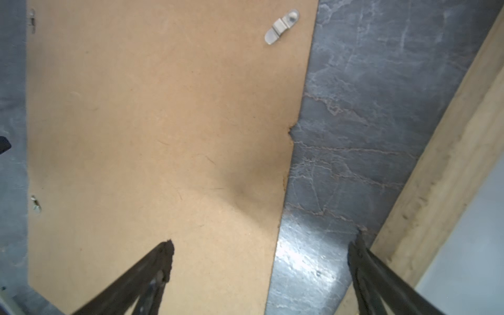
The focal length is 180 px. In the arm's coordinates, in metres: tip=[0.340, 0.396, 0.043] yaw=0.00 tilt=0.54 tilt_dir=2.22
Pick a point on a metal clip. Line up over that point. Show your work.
Metal clip: at (284, 23)
Spot straight below the gripper: (270, 229)
Gap right in the picture ~ 0.010 m
Gap up in the picture ~ 0.122 m
Picture right, in the arm's axes = (cos(yaw), sin(yaw)) = (cos(0.00), sin(0.00)) = (1.000, 0.000)
Picture up, in the arm's axes = (-sin(yaw), cos(yaw)) = (0.000, 1.000)
Move = gap right * picture right + gap up * picture up = 0.010 * (1.000, 0.000) + 0.122 * (0.000, 1.000) = (0.010, 0.122) m
Target = tip + move = (0.340, 0.396) + (0.010, 0.122) = (0.350, 0.518) m
Distance to move = sqrt(0.010**2 + 0.122**2) = 0.122 m
Already lined up (within 0.02 m)? 0.122 >= 0.02, so no
